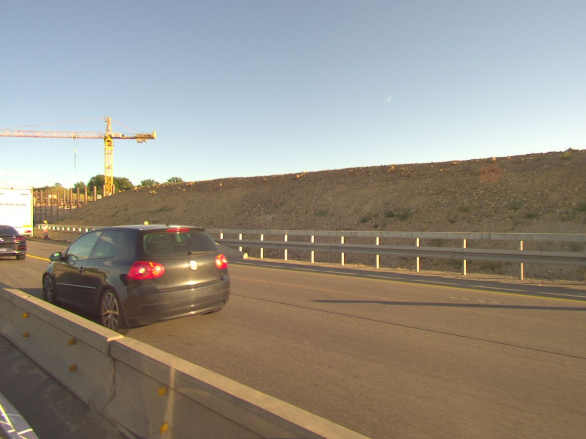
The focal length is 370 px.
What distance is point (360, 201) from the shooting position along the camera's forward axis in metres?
20.8

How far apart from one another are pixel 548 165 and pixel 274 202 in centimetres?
1525

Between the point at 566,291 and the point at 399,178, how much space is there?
14.0 m

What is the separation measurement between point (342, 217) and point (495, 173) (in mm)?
7622

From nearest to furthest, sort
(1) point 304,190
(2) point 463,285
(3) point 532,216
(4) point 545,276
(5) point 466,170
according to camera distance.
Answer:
(2) point 463,285 → (4) point 545,276 → (3) point 532,216 → (5) point 466,170 → (1) point 304,190

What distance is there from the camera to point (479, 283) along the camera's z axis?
849cm

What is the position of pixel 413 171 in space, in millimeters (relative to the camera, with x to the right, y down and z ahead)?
(7046, -2754, 21476)

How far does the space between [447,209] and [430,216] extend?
0.76 m

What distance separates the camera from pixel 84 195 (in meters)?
55.9

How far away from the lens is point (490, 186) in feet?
55.8

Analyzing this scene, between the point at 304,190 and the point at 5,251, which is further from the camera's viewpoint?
the point at 304,190

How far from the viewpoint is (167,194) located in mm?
35773

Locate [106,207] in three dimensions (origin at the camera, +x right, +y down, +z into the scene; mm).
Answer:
(-20918, -1245, 40392)

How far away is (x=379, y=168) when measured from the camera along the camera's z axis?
76.9ft

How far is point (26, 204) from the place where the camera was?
86.2ft

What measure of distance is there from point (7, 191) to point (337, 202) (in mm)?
23175

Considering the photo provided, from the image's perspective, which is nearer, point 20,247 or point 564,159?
point 20,247

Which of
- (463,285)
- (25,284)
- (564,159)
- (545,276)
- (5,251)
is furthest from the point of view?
(564,159)

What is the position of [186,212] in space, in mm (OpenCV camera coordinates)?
(-8769, -615, 29879)

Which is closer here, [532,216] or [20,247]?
[20,247]

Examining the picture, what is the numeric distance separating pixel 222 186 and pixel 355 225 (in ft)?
53.5

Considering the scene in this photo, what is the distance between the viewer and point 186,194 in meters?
33.4

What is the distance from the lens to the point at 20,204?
85.3ft
